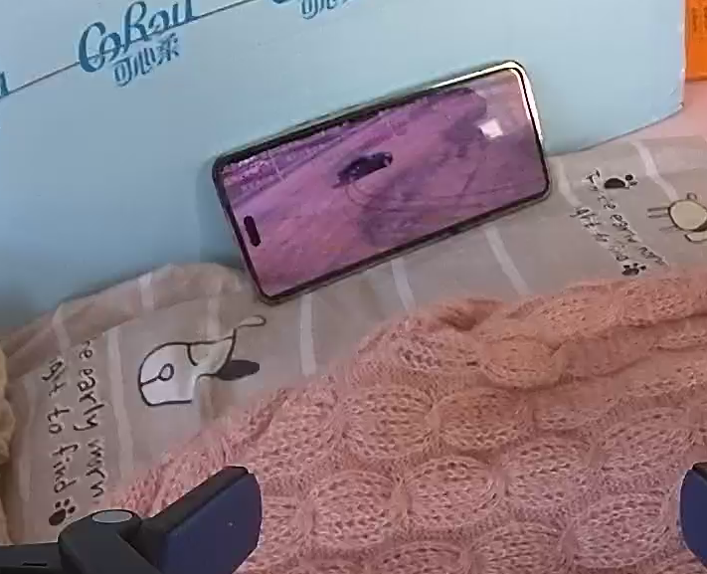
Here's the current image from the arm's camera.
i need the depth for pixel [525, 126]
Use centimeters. 36.4
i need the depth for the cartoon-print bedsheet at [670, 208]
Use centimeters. 33.7
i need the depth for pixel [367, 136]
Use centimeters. 34.6
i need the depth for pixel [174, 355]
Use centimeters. 31.3
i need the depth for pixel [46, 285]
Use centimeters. 33.9
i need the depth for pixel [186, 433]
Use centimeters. 28.2
